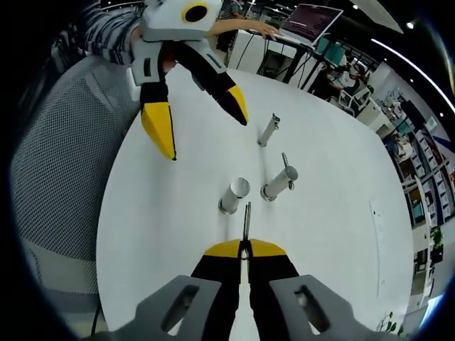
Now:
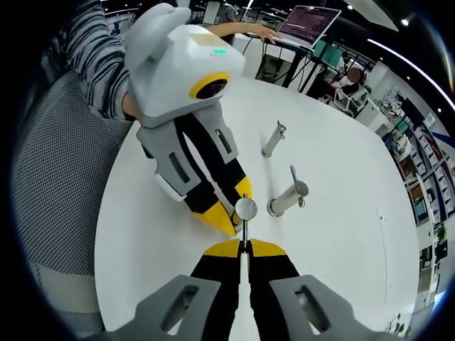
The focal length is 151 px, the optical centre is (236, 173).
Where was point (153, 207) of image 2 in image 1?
[156, 188]
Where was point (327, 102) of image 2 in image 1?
[328, 100]
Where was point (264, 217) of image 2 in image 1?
[258, 200]
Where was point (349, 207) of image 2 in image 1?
[341, 198]
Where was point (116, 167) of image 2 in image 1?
[122, 152]
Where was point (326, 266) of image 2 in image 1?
[317, 253]
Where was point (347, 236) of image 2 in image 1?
[338, 226]
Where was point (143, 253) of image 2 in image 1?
[143, 231]
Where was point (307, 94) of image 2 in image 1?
[308, 91]
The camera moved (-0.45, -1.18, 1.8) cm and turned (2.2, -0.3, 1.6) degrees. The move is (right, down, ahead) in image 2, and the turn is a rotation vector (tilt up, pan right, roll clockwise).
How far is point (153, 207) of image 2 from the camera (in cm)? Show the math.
Match in image 1: (156, 188)
Lens distortion: too large to triangulate
Depth ≈ 16.2 cm
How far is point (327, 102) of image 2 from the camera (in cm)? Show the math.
Match in image 1: (328, 100)
Lens distortion: too large to triangulate
Depth ≈ 185.1 cm
